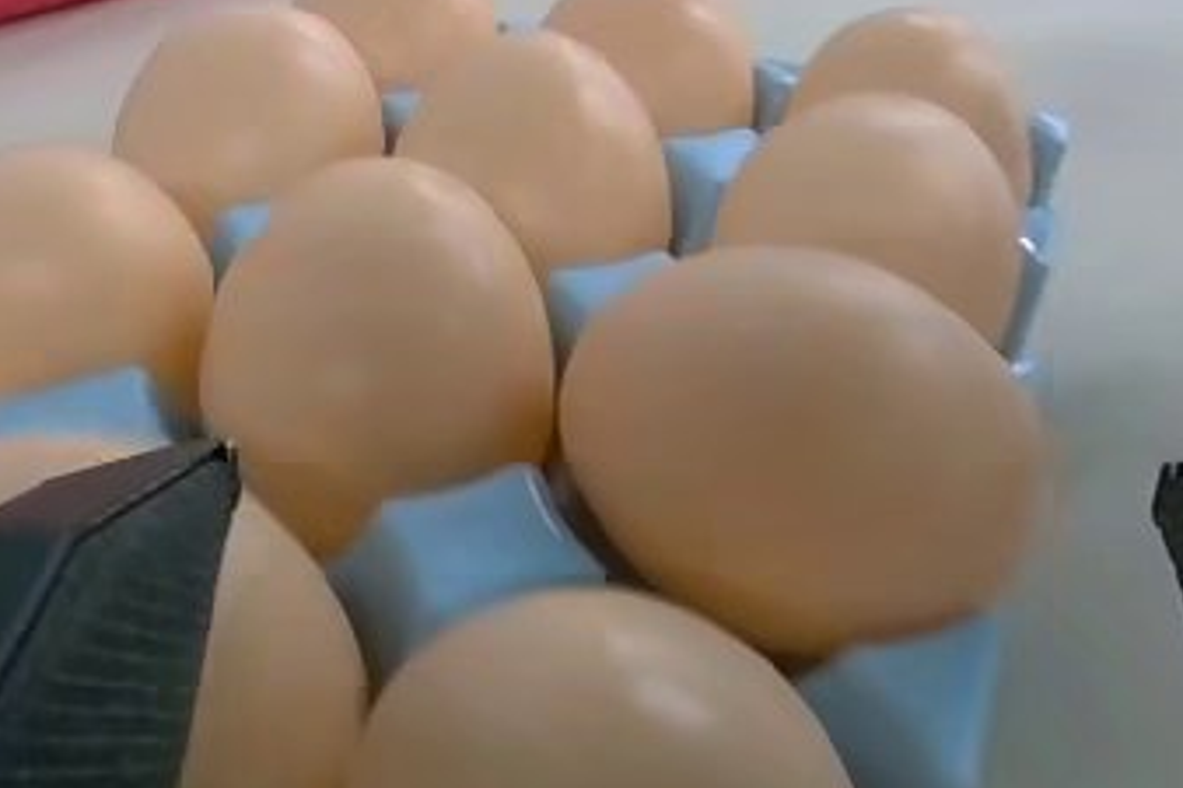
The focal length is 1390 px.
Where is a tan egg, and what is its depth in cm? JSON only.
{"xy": [796, 439], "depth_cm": 12.8}
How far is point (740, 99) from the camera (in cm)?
21.9
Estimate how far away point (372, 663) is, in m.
0.125
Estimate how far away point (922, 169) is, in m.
0.171
